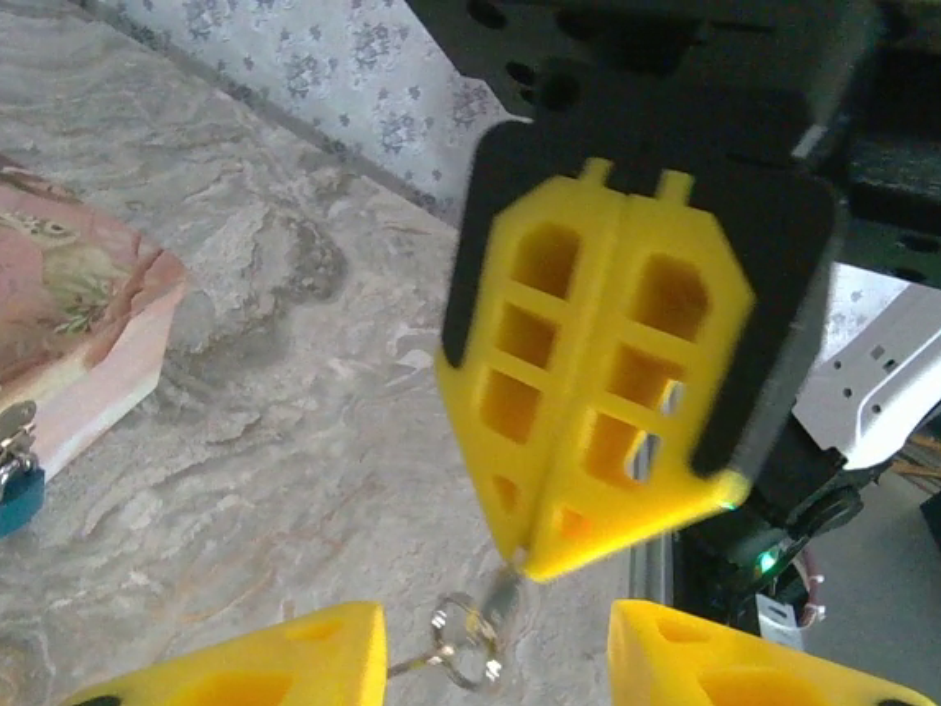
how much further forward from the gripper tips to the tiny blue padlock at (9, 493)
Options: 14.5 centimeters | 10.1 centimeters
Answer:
14.5 centimeters
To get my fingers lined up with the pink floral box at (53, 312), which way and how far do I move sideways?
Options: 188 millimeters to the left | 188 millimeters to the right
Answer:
188 millimeters to the left
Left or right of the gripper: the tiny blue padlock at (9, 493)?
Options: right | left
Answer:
left
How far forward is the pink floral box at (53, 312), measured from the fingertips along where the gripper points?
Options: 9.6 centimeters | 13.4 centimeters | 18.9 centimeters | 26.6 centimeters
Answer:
18.9 centimeters
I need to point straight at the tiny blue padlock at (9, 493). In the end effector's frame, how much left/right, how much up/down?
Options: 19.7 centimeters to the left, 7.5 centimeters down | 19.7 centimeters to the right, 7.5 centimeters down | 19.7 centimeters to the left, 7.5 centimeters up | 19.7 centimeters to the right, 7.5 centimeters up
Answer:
19.7 centimeters to the left, 7.5 centimeters down
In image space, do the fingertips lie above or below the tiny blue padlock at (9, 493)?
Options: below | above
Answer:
below
